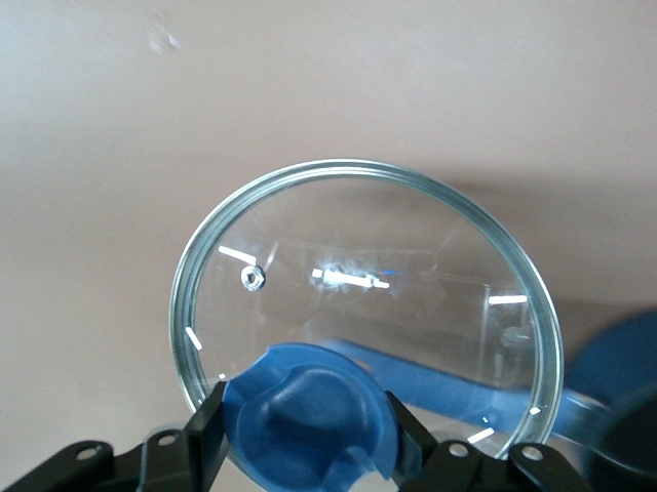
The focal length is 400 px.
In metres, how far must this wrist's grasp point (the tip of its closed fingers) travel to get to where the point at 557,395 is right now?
0.108

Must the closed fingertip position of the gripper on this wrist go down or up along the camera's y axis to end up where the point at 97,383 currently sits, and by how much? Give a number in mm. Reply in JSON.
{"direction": "down", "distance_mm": 107}

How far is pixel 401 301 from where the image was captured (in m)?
0.328

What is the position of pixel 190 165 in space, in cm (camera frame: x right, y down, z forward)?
(-12.7, -7.6, 35.6)

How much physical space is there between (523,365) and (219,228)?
0.161 m

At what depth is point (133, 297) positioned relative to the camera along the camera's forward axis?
1.414 ft

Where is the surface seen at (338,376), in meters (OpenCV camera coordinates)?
(0.002, 0.042, 0.132)

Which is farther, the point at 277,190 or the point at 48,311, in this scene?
the point at 48,311

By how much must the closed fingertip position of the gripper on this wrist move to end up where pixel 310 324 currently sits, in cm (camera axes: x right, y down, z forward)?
(-0.8, 0.1, 17.6)

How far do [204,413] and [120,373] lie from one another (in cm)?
42.2

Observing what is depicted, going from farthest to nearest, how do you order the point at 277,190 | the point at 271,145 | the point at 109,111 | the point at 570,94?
the point at 109,111
the point at 271,145
the point at 570,94
the point at 277,190

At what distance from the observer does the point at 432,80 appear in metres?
0.277

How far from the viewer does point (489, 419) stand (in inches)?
8.63

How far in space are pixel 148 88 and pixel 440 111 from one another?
0.815ft

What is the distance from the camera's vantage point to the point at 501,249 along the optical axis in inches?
6.76

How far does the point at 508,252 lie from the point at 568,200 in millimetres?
144

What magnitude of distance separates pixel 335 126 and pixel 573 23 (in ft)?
0.545

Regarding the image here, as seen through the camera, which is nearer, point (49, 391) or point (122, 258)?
point (122, 258)

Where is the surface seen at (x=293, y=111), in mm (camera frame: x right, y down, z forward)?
(-30, -110, 313)

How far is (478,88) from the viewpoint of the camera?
0.270 metres

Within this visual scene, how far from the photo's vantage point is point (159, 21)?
0.321m

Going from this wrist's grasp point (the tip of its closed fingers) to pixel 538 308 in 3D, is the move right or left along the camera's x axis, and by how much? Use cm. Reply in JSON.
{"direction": "right", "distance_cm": 9.8}

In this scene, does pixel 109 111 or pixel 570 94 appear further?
pixel 109 111

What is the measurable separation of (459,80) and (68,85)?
0.348 meters

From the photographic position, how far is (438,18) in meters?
0.264

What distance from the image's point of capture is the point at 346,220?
0.326 meters

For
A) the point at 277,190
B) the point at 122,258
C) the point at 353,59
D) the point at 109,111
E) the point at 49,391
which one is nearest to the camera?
the point at 277,190
